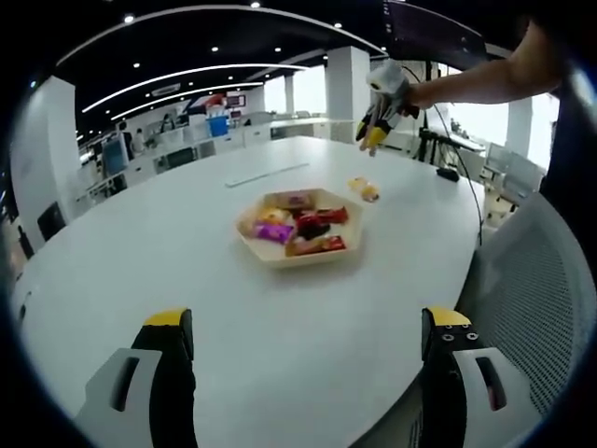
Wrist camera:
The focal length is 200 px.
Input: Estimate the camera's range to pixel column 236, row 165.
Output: approximately 73 cm
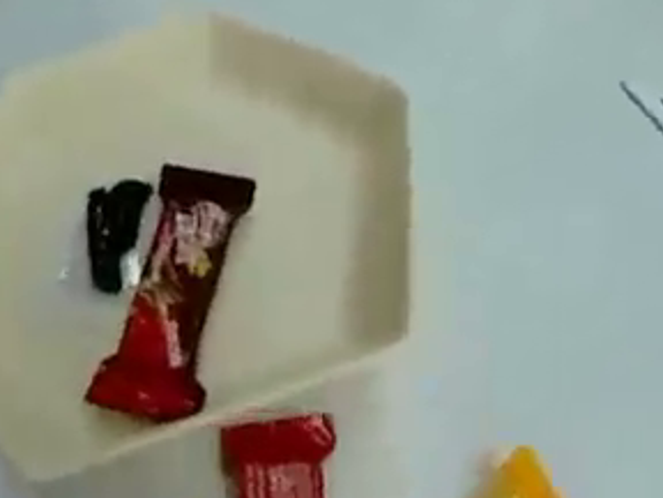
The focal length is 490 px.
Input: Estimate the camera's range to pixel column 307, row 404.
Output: approximately 16 cm
